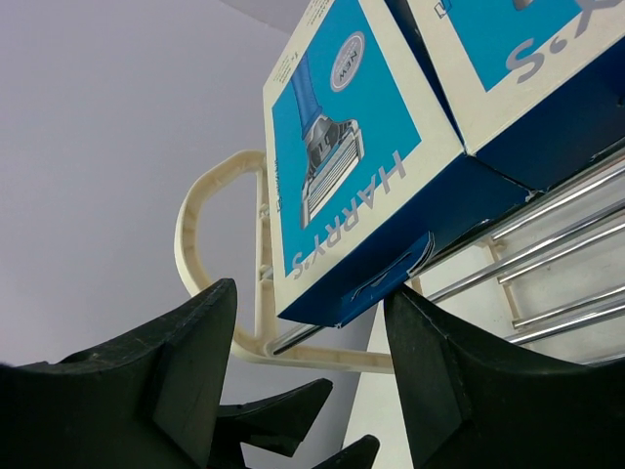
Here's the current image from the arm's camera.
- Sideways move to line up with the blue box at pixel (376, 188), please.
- 26 millimetres to the right.
